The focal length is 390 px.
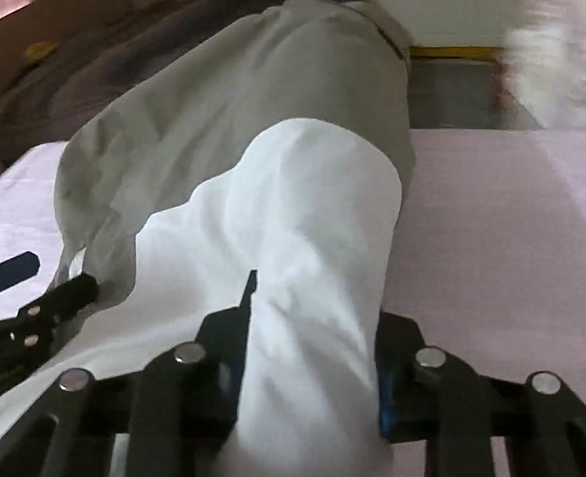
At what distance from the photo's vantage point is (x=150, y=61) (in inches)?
55.36

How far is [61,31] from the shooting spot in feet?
7.602

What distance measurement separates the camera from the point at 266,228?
121 mm

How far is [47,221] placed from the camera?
38.6 centimetres

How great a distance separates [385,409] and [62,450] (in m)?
0.063

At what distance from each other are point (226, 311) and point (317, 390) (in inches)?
1.33

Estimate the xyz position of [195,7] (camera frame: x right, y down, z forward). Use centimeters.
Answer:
(-66.8, -149.0, 217.7)

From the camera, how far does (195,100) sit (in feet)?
0.706

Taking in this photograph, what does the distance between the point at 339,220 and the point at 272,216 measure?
0.071ft

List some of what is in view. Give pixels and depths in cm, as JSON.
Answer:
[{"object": "garment", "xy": [283, 207], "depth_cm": 12.3}]

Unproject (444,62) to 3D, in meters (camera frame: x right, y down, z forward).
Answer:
(0.939, -1.063, 2.102)

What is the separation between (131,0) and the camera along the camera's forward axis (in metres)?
2.957

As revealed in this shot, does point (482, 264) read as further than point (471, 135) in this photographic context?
No

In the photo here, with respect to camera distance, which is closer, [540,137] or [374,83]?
[374,83]

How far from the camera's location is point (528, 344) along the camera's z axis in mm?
185

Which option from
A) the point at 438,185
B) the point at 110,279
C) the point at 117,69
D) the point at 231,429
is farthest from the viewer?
the point at 117,69

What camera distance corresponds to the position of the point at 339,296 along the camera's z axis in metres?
0.098
